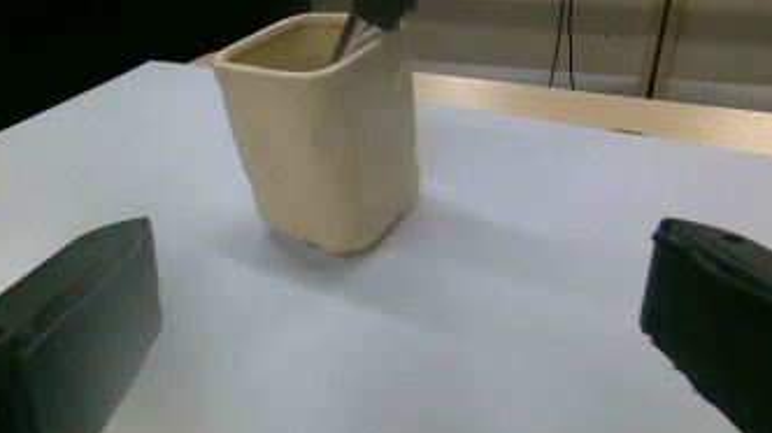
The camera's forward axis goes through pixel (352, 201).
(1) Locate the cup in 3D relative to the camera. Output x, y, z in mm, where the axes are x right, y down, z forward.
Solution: (-14, -32, 229)
